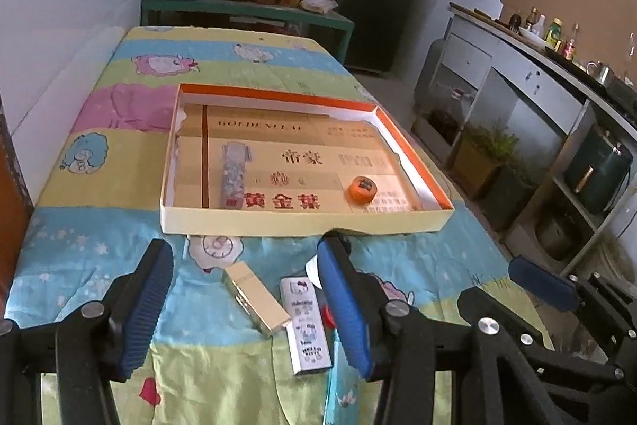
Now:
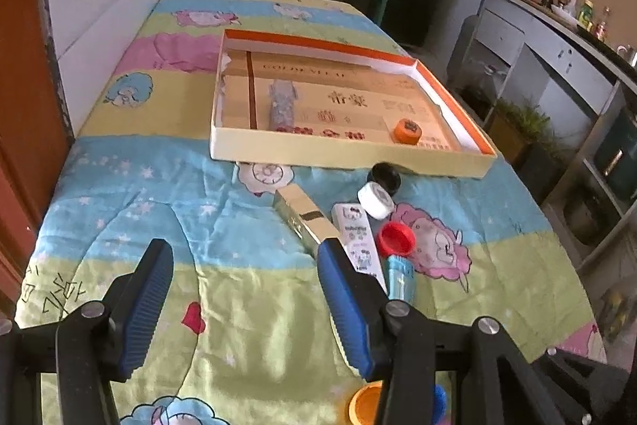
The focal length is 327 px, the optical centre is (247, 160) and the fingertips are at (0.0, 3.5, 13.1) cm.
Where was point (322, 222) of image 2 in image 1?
[267, 300]
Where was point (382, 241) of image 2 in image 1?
[328, 313]
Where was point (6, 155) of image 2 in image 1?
out of view
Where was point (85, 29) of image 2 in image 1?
[42, 90]
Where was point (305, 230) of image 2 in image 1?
[251, 308]
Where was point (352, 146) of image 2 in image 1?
[302, 218]
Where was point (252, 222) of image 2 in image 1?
[202, 299]
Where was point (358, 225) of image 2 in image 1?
[304, 299]
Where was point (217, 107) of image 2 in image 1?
[169, 174]
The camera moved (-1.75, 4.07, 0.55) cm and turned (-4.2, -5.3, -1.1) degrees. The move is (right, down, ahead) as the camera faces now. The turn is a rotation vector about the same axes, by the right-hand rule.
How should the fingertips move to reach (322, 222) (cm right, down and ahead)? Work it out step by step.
Match in image 1: (267, 300)
Lens distortion: too large to triangulate
Depth ~ 21.0 cm
Right of the camera ~ 5.0 cm
Down from the camera ~ 4.1 cm
Offset = (right, down, depth) - fingertips = (5.0, 4.1, 21.0) - (0.0, 3.5, 13.1) = (5.0, 0.6, 7.9) cm
If I closed now, would that point be between the fingertips? no
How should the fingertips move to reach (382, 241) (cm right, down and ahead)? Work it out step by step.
Match in image 1: (328, 313)
Lens distortion: too large to triangulate
Depth ~ 20.9 cm
Right of the camera ~ 9.4 cm
Down from the camera ~ 5.6 cm
Offset = (right, down, depth) - fingertips = (9.4, 5.6, 20.9) - (0.0, 3.5, 13.1) = (9.4, 2.1, 7.8) cm
If I closed now, would that point be between the fingertips? no
